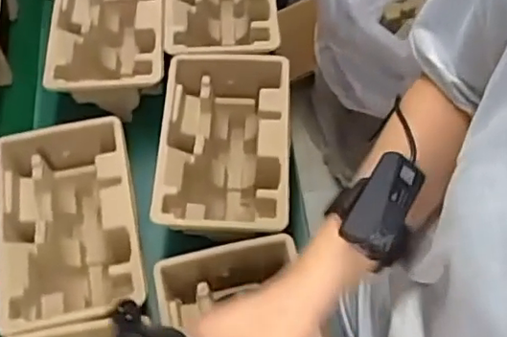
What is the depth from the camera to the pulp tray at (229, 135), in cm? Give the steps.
Edges: (220, 54), (220, 237)
Actual size parallel to the image plane ≈ 22.6 cm
Size in the image = 237 − 54 = 183 px
Focal length ≈ 590 px
Depth = focal length × actual size ÷ size in the image = 590 × 22.6 ÷ 183 = 72.9 cm
